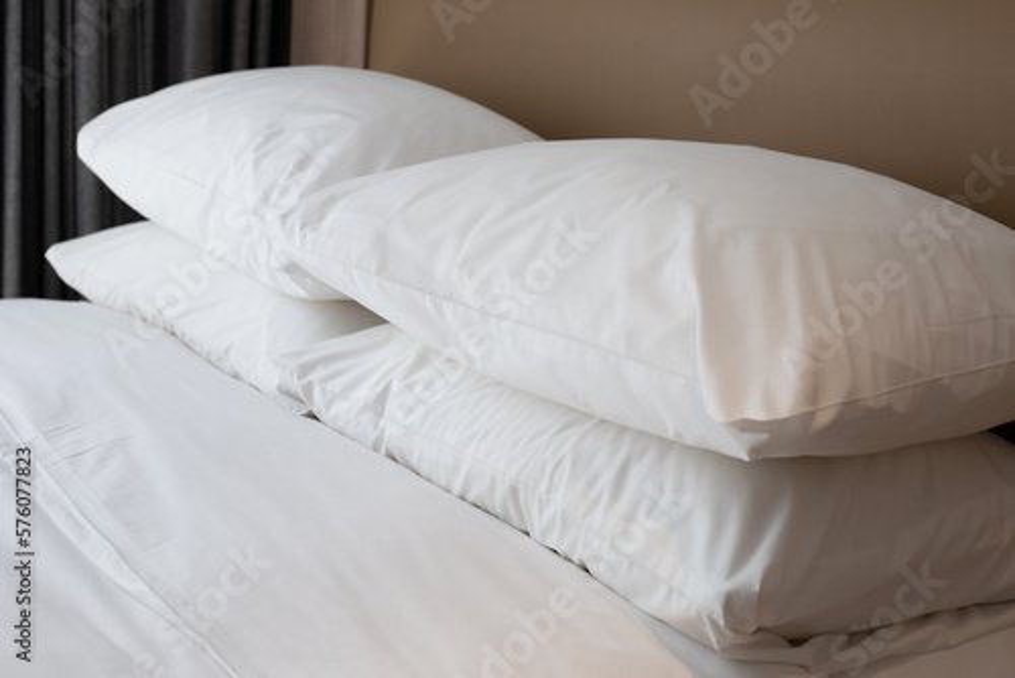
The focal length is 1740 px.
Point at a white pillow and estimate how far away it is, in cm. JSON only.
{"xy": [273, 149], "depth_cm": 217.4}
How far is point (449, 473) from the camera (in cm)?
181.8
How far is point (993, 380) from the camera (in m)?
1.68
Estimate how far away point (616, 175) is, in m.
1.80
